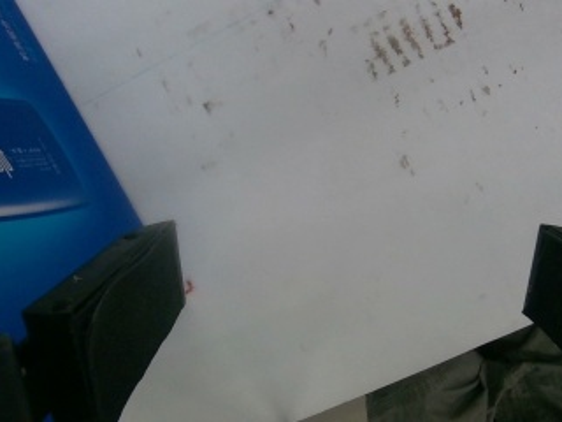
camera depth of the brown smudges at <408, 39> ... 253 mm
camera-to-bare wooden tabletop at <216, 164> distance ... no bare wooden tabletop visible
